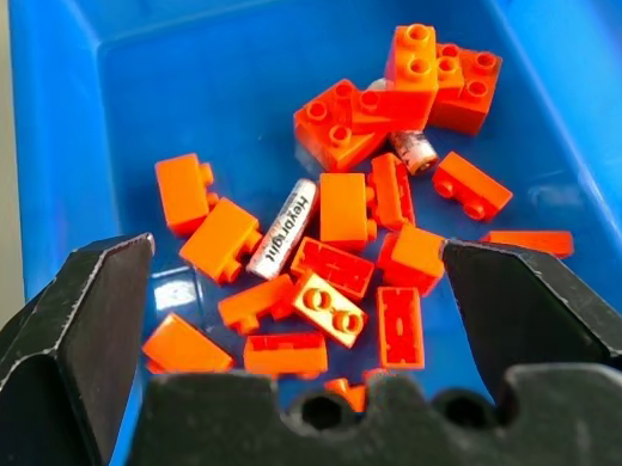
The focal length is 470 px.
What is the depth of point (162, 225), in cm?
20.5
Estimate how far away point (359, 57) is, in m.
0.23
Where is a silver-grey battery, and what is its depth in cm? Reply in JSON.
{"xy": [286, 231], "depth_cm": 18.6}
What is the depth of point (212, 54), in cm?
23.8
